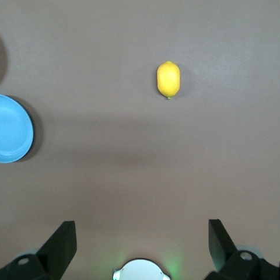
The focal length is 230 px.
* **depth of the lemon @ x=168, y=79:** 54 centimetres
* **distance camera to point x=199, y=209:** 67 centimetres
* **depth at point x=270, y=102:** 58 centimetres
* **point x=160, y=149 to point x=184, y=180 dist:** 12 centimetres
* **Distance (point x=199, y=209, the lemon @ x=168, y=79):** 39 centimetres
